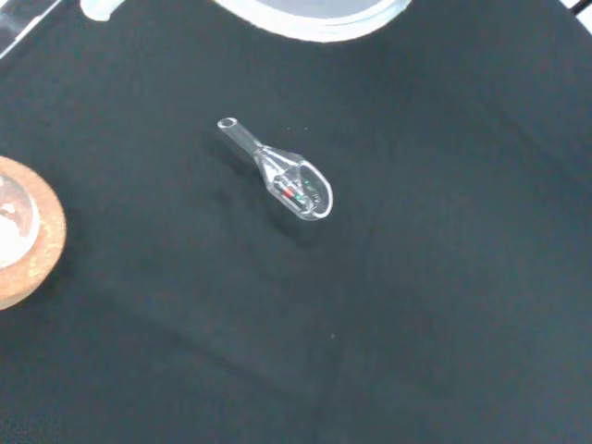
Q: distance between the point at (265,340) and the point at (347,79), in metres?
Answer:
0.268
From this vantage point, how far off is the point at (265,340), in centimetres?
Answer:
39.0
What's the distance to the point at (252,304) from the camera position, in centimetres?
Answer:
39.4
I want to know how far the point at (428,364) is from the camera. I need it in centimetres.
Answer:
46.9
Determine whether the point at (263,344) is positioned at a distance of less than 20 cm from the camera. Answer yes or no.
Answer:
no
